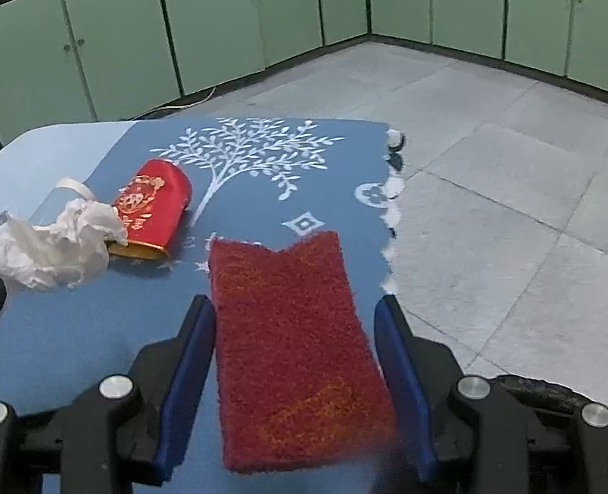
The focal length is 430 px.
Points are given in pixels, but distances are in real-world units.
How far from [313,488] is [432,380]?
0.139 metres

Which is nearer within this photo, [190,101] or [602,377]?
[602,377]

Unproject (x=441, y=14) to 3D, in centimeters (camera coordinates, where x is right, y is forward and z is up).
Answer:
(76.3, 200.2, 125.0)

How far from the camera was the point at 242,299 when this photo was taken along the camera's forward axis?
0.125m

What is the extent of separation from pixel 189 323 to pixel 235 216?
25.6 cm

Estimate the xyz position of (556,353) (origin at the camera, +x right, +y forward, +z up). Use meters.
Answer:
(0.505, 0.737, -0.227)

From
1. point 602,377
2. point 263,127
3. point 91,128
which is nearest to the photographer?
point 263,127

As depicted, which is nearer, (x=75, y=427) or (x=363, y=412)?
(x=75, y=427)

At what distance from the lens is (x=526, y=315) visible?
0.825 meters

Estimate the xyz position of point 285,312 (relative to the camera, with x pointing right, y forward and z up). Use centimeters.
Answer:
(-0.5, 12.2, -1.9)

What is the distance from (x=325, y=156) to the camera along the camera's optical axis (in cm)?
40.9

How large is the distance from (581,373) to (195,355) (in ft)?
2.815

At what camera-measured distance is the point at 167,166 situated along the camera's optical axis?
333 millimetres

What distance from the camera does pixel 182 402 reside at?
8.2cm

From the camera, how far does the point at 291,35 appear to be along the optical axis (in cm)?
205.1

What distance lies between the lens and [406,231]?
107.7cm

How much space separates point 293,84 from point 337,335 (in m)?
1.997

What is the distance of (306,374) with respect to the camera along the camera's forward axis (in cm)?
10.8

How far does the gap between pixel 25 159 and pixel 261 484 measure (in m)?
0.528

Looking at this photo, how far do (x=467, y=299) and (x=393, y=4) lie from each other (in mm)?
2020

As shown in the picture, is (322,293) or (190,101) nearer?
(322,293)

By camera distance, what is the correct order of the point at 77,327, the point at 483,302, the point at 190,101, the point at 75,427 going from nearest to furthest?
the point at 75,427 → the point at 77,327 → the point at 483,302 → the point at 190,101

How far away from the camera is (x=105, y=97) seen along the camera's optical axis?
1572 millimetres
